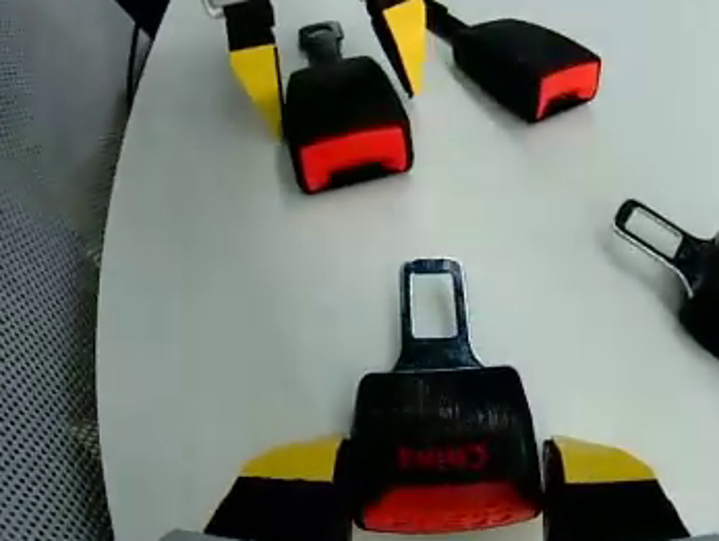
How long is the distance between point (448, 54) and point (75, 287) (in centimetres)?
25.0

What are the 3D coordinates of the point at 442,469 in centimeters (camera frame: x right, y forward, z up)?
(2.0, 10.5, -5.2)

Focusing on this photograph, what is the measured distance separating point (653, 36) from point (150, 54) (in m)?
0.403

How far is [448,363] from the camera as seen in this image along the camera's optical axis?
13.5cm

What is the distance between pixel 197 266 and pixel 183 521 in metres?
0.102

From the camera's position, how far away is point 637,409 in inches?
4.84

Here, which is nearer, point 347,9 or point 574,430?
point 574,430

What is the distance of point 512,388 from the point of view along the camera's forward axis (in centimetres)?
11.7

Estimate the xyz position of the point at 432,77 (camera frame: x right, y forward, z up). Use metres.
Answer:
(0.039, 0.230, 0.110)

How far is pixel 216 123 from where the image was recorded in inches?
9.09

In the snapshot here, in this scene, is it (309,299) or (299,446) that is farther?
(309,299)

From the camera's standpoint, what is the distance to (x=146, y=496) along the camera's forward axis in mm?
128

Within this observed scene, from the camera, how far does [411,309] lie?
0.155 m

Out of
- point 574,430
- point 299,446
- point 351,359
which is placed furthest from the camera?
point 351,359

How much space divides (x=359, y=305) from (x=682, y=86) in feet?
0.858

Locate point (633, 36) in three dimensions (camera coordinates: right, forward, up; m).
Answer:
(0.199, 0.248, 0.179)

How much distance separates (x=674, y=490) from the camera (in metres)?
0.105

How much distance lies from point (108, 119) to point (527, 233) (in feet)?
0.911

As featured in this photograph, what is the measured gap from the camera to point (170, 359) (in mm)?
156

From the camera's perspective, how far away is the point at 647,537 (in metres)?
0.054

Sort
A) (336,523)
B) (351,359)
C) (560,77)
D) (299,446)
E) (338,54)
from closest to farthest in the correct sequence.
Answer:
(336,523) < (299,446) < (351,359) < (560,77) < (338,54)

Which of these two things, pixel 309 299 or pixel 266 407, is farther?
pixel 309 299

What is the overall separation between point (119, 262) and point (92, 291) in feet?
0.116
